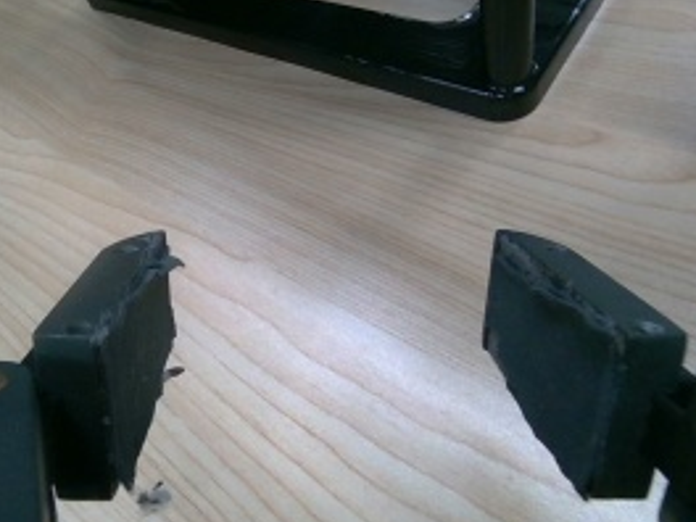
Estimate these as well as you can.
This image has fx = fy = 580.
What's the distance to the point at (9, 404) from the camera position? Approximately 6.2cm.
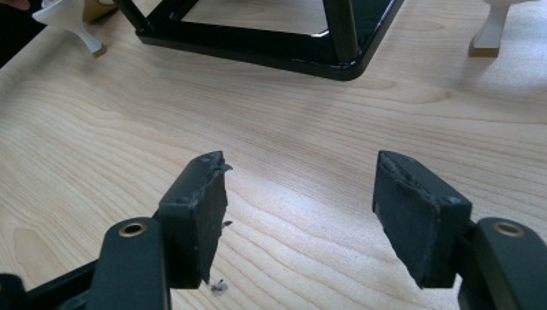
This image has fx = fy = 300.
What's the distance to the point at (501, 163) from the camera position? Approximately 15.0cm.
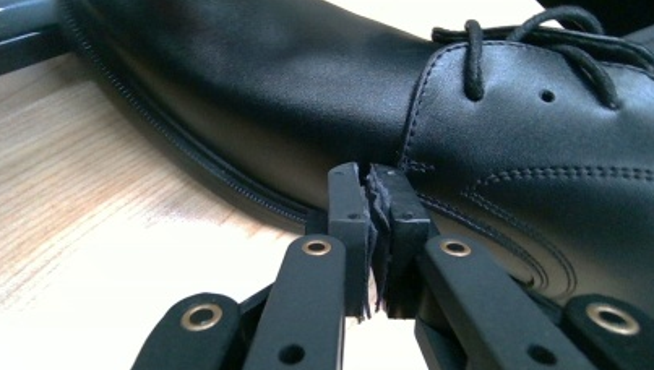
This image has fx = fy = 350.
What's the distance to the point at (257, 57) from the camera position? Approximately 10.8cm.
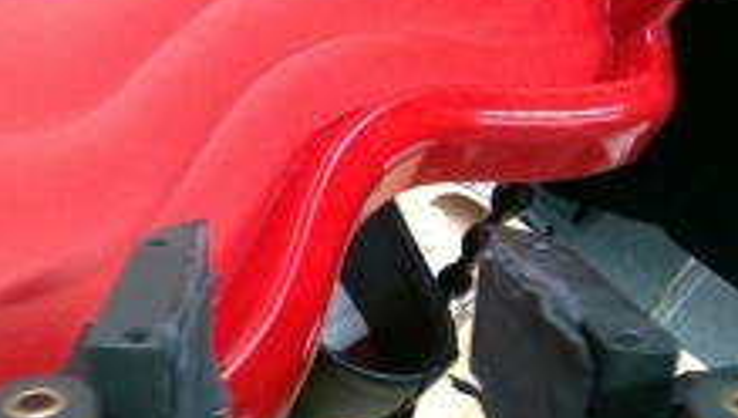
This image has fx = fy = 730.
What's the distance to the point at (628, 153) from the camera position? Approximately 20.2cm.
